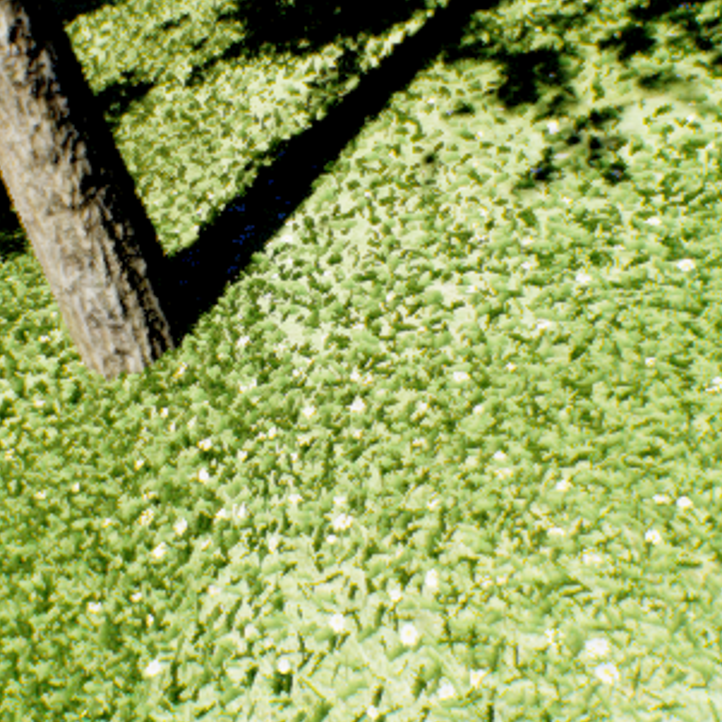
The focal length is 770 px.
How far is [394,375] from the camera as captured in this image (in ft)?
14.9

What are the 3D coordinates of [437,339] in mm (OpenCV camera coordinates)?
(432, -150, 4660)

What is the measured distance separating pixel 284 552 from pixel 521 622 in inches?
47.4

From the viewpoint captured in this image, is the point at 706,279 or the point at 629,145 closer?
the point at 706,279

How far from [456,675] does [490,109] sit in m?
4.52

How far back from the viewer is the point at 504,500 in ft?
12.9

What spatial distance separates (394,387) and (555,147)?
8.09 feet

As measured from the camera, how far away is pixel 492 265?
5.01 metres

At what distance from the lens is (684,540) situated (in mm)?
3596

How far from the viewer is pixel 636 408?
4.04m

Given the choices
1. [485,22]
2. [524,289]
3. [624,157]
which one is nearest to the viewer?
[524,289]

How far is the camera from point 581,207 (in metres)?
5.15

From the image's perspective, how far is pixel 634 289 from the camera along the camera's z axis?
4623 mm

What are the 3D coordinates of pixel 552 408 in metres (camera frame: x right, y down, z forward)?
(0.96, 0.22, 4.13)

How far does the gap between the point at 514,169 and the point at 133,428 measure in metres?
3.24

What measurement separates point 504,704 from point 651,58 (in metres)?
4.91

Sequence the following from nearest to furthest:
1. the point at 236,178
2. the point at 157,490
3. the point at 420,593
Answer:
the point at 420,593
the point at 157,490
the point at 236,178

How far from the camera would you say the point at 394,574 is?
3764mm

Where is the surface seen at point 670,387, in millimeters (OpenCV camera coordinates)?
(1508, 103, 4070)

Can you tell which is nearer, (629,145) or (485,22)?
(629,145)

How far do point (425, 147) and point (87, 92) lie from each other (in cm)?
295

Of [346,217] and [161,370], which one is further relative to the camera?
[346,217]

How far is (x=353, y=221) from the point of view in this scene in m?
5.75
